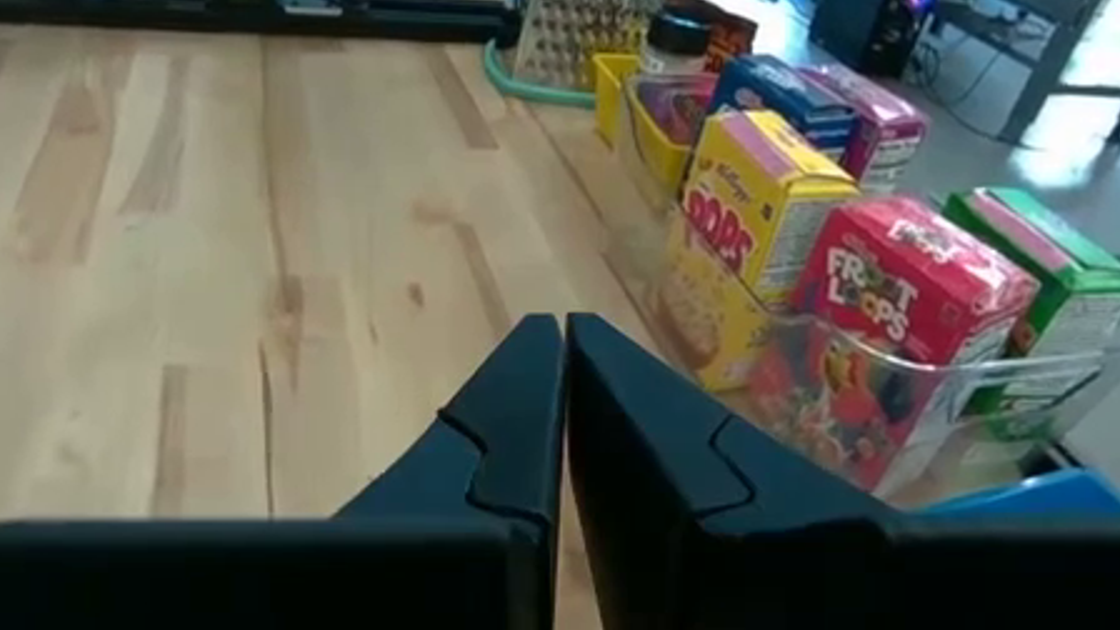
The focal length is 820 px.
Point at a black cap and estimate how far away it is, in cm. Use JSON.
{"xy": [681, 36], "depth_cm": 56.8}
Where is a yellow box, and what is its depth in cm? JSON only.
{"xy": [763, 188], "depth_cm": 36.4}
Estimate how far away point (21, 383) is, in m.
0.357
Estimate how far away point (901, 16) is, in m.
3.336
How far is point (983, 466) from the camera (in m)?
0.385
